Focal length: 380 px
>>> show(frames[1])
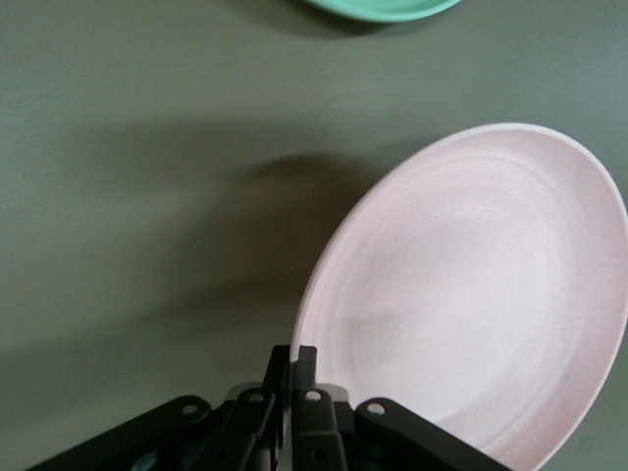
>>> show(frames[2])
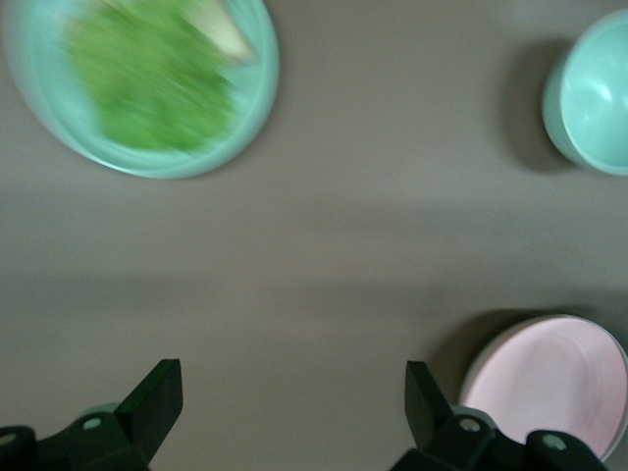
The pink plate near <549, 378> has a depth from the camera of 40 cm.
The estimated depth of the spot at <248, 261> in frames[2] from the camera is 36 cm.
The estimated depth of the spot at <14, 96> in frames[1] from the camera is 16 cm.
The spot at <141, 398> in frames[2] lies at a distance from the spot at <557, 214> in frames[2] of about 42 cm.
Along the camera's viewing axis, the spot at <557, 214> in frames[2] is 39 cm out.
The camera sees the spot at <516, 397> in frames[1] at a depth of 22 cm.
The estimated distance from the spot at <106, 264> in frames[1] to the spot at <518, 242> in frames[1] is 21 cm.
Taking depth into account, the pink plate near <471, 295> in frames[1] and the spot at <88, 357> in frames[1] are 20 cm apart.
